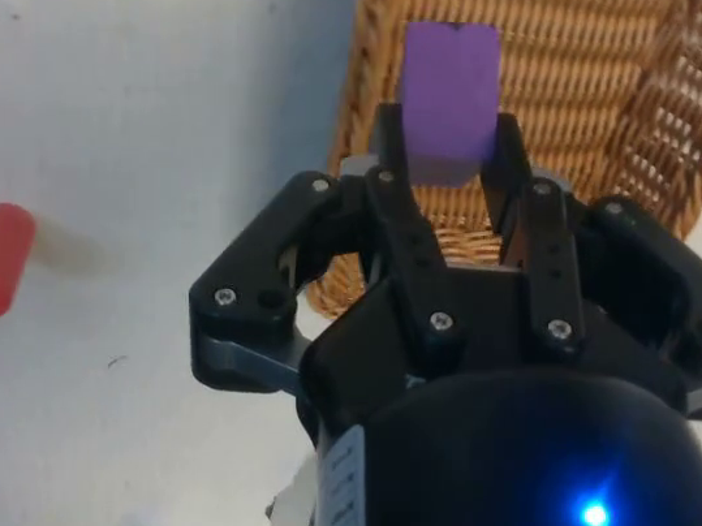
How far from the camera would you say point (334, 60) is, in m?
Around 0.385 metres.
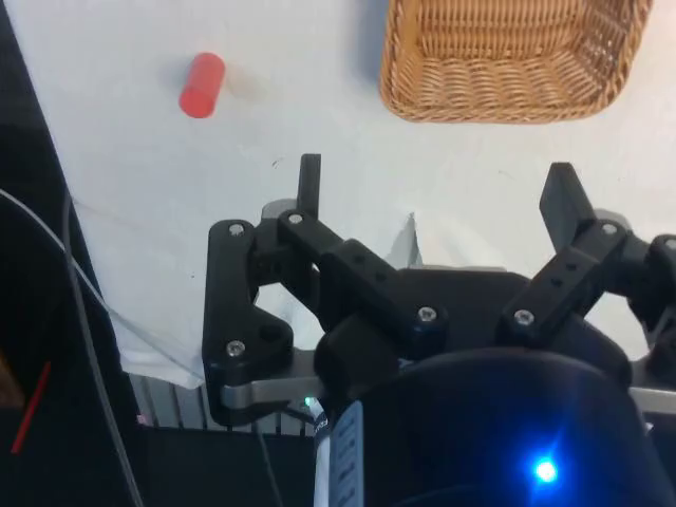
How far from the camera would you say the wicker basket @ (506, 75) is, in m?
Around 0.546 metres.
